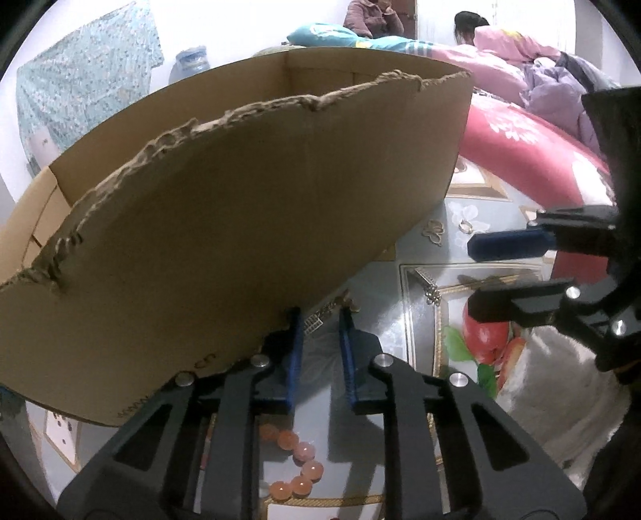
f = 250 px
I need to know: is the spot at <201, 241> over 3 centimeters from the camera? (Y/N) Y.
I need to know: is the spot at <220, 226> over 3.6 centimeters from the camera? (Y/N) Y.
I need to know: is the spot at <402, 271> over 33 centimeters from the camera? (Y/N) N.
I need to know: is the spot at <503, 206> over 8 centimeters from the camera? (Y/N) Y.
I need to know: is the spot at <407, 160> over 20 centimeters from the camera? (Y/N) N.
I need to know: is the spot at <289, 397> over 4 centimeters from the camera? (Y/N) Y.
